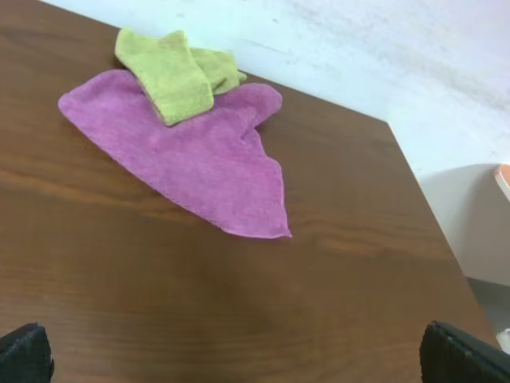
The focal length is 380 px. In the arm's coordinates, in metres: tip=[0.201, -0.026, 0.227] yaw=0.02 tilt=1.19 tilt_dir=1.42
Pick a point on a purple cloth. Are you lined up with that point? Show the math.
Purple cloth: pixel (200, 160)
Going straight down, the gripper lands: below the picture
Gap right in the picture ≈ 0.050 m
Gap up in the picture ≈ 0.325 m
Picture right, in the arm's axes = (cos(yaw), sin(yaw)) = (cos(0.02), sin(0.02)) = (1.000, 0.020)
Picture up, in the arm's axes = (-sin(yaw), cos(yaw)) = (-0.020, 1.000)
Move = gap right · picture right + gap up · picture up = 0.050 · (1.000, 0.020) + 0.325 · (-0.020, 1.000) = (0.044, 0.326) m
Goal = tip + move = (0.201, -0.026) + (0.044, 0.326) = (0.245, 0.300) m
Length of the move = √(0.044² + 0.326²) = 0.329 m
Lined up (within 0.02 m)? 0.329 ≥ 0.02, so no
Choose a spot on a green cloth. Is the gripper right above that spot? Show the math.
Green cloth: pixel (183, 75)
Going straight down, the gripper lands: below the picture
Gap right in the picture ≈ 0.004 m
Gap up in the picture ≈ 0.417 m
Picture right, in the arm's axes = (cos(yaw), sin(yaw)) = (cos(0.02), sin(0.02)) = (1.000, 0.020)
Picture up, in the arm's axes = (-sin(yaw), cos(yaw)) = (-0.020, 1.000)
Move = gap right · picture right + gap up · picture up = 0.004 · (1.000, 0.020) + 0.417 · (-0.020, 1.000) = (-0.004, 0.417) m
Goal = tip + move = (0.201, -0.026) + (-0.004, 0.417) = (0.197, 0.391) m
Length of the move = √((-0.004)² + 0.417²) = 0.417 m
Lined up (within 0.02 m)? 0.417 ≥ 0.02, so no
